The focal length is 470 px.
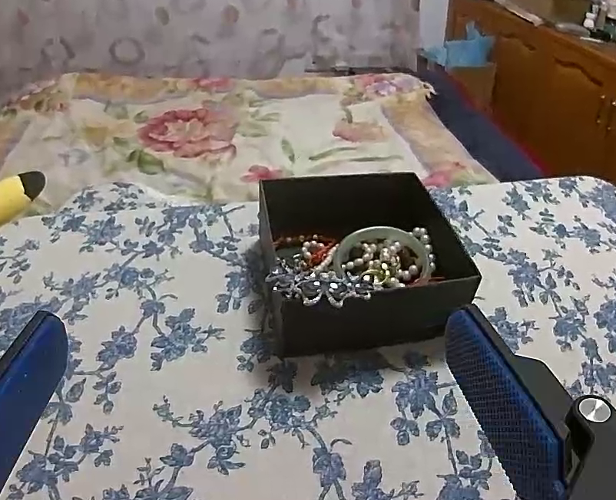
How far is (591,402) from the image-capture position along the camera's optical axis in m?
0.071

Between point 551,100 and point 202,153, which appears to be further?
point 551,100

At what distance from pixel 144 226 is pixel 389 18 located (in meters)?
2.079

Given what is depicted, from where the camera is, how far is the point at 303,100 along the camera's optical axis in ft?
4.402

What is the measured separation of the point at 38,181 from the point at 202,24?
153.5 cm

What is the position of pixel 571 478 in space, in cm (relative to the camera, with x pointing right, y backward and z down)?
(4.2, -6.0, 3.7)

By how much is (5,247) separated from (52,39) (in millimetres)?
1907

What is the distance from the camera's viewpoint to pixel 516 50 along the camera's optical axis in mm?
1717

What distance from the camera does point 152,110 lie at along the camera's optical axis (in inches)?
49.07

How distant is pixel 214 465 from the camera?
24.0 centimetres

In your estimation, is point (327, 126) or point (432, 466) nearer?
point (432, 466)

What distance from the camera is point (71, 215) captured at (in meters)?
0.397

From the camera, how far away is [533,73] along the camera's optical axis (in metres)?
1.656

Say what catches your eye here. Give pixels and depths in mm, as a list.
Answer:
- floral cover (226,134): 1152 mm
- blue floral cloth (180,425): 257 mm
- wooden cabinet (603,95): 1332 mm
- black open box (380,317): 289 mm

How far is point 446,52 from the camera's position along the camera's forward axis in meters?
1.836

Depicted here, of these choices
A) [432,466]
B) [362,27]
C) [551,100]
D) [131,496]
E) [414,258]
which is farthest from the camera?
[362,27]

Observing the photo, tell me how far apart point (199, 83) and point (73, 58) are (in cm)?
92.7

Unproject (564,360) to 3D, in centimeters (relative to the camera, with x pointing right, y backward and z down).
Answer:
(18.8, -30.5, 8.6)
